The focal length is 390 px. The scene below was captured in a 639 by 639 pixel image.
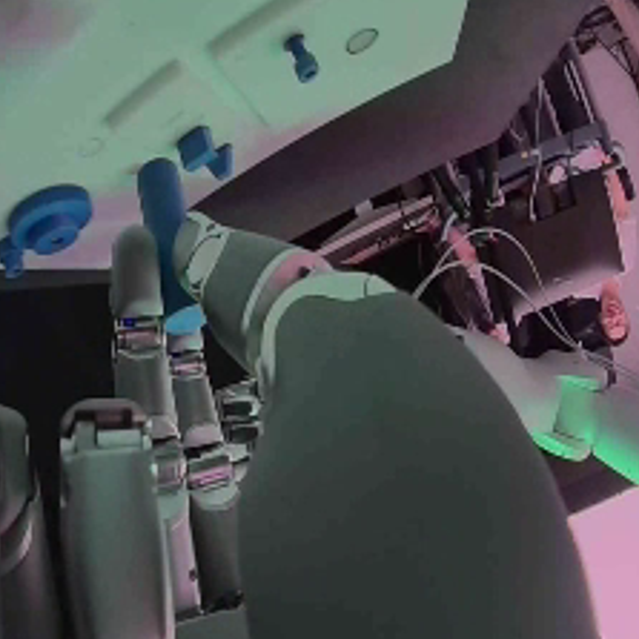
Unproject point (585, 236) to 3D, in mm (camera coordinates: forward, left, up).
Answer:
(1354, -1061, 288)

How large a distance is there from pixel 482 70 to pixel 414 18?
0.586ft

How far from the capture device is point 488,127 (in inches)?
22.34

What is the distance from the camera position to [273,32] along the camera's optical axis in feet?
0.605

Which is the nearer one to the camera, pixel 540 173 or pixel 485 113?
pixel 485 113

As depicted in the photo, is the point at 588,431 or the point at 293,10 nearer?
the point at 293,10

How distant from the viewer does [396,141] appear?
1.550 ft

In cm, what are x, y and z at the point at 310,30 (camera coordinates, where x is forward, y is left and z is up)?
(19.6, 0.2, 12.9)

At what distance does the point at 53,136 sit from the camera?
170 mm

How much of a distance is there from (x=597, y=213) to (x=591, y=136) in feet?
0.850

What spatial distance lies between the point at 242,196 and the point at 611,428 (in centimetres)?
51.0

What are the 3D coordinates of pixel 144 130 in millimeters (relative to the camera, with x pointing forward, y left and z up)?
(211, 103, 95)

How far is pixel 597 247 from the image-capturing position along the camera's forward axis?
4.393 feet

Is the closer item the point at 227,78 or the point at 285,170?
the point at 227,78

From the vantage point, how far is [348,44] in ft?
0.736

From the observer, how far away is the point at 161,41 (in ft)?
0.525

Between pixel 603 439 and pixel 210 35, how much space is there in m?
0.548

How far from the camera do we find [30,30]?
110 millimetres

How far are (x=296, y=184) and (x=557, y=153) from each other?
1.294 m

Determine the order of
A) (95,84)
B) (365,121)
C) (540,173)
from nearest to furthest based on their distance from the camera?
(95,84), (365,121), (540,173)

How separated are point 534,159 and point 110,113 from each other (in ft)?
4.860

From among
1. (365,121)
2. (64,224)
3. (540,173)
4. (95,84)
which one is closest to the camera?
(95,84)

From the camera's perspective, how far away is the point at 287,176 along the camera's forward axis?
41.9cm
